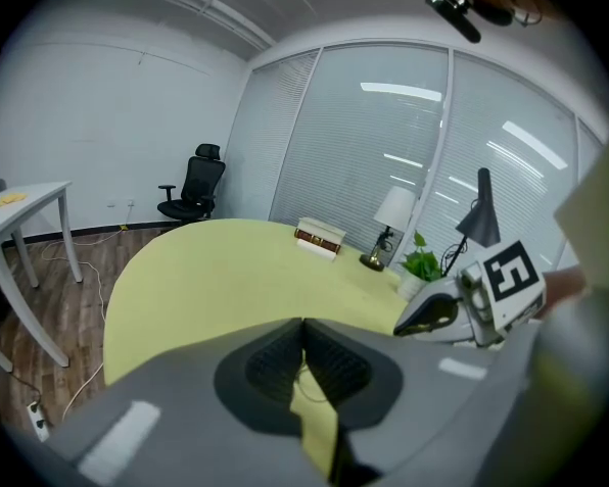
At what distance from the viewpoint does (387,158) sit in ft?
2.683

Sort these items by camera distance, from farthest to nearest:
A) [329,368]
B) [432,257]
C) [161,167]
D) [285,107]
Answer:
[161,167] > [285,107] > [432,257] > [329,368]

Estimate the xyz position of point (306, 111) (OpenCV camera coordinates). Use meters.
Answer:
(0.021, -1.108, 1.054)

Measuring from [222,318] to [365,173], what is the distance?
1.042 m

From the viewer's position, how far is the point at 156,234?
4.827ft

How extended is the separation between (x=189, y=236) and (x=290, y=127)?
4.137 ft

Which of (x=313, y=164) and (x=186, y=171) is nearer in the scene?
(x=313, y=164)

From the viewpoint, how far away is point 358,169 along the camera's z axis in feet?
3.052

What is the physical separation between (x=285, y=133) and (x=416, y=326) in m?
1.534

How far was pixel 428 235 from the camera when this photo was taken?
2.505ft

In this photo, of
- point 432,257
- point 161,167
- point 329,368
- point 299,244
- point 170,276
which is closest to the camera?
point 329,368

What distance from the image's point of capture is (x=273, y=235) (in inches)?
26.87

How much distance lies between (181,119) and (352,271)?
240.1cm

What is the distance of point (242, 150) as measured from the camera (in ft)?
5.055

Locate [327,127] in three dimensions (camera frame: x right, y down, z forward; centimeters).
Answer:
(17.9, -87.6, 98.7)

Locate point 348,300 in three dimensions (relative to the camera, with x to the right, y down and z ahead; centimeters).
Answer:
(12.1, 15.5, 39.6)

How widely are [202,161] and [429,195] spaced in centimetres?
225.9

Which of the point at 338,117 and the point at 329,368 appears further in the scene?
the point at 338,117

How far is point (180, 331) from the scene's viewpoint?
0.177m

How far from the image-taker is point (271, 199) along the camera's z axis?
53.84 inches

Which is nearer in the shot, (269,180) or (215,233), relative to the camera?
(215,233)

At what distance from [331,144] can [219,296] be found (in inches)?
45.61

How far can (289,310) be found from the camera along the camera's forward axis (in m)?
0.303
